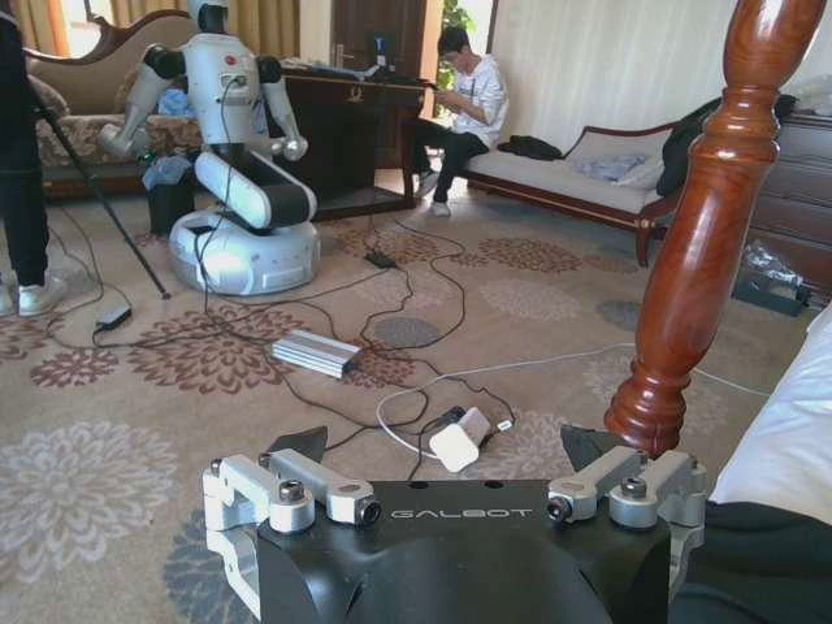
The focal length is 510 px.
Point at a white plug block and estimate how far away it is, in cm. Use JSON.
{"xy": [459, 441], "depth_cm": 122.4}
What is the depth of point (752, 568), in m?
0.284
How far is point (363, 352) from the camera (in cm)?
172.0
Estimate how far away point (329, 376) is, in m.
1.566
